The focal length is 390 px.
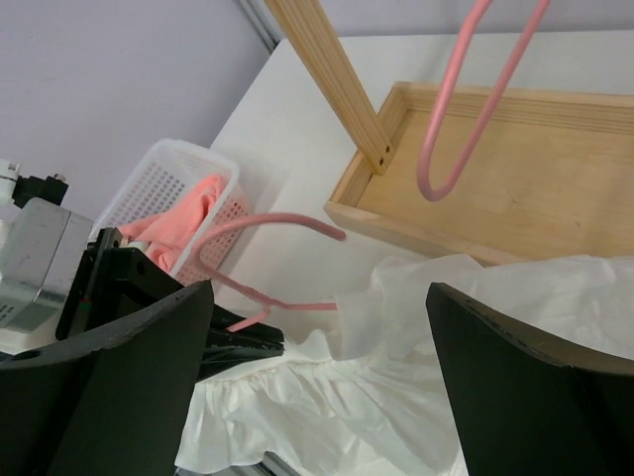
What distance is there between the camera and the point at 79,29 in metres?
0.623

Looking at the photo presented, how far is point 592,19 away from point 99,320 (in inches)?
27.28

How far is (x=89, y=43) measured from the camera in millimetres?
638

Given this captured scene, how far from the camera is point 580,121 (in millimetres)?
468

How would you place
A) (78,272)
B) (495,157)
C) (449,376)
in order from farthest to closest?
(495,157) > (78,272) > (449,376)

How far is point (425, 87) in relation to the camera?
558 mm

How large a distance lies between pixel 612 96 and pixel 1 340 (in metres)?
0.593

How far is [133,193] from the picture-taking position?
708mm

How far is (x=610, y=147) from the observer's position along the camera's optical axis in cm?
44.9

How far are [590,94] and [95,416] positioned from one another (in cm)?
55.6

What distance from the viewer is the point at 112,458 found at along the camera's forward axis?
7.9 cm

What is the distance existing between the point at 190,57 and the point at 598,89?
2.299ft

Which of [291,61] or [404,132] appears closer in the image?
[404,132]

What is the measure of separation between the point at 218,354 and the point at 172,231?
0.373m

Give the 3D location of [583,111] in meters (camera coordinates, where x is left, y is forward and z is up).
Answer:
(-0.313, 0.456, 0.153)

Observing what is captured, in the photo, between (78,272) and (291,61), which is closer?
(78,272)

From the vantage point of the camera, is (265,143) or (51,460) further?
(265,143)

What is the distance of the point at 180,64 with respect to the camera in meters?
0.761

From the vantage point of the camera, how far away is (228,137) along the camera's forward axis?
0.801 meters

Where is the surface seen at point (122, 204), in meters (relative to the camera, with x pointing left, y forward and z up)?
(0.361, 0.699, 0.065)

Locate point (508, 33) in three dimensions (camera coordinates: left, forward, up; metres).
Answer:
(-0.297, 0.607, 0.328)

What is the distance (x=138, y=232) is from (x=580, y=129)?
64.0 centimetres

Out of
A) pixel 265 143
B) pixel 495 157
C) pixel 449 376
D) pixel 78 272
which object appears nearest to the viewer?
pixel 449 376
